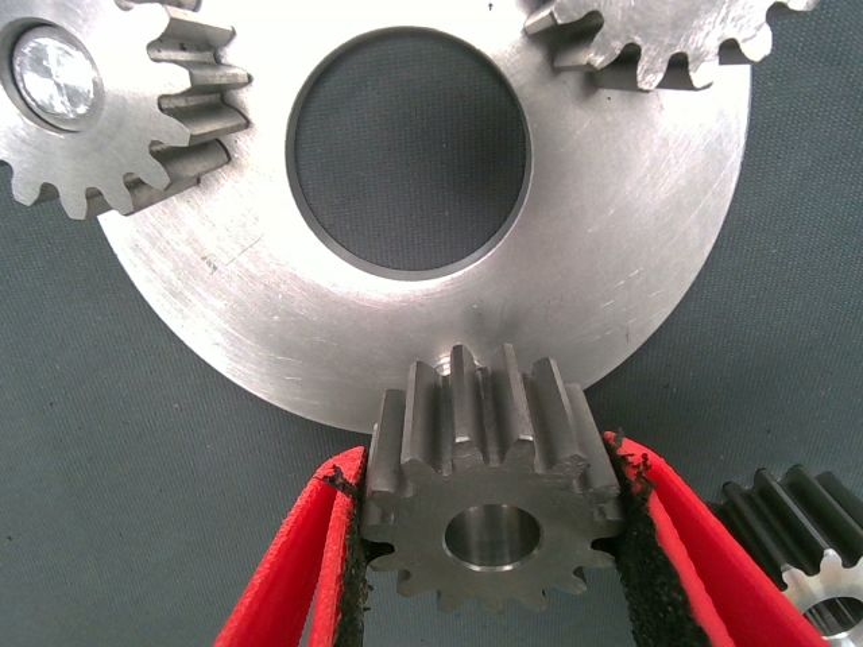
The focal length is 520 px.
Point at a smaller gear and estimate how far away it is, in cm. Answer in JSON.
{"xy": [657, 33], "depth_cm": 7.1}
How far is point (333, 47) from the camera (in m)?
0.098
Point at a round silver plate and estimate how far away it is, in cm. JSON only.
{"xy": [316, 329], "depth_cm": 12.2}
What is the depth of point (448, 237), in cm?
12.0
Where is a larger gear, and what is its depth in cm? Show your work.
Pixel: (492, 488)
Opposite edges: (367, 481), (614, 474)
Apparent span = sqrt((614 - 367)**2 + (481 - 474)**2) = 247 px
True span ~ 3.7 cm
Distance from the camera = focal length * true span / apparent span = 520 * 3.7 / 247 = 7.8 cm
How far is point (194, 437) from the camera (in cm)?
14.5
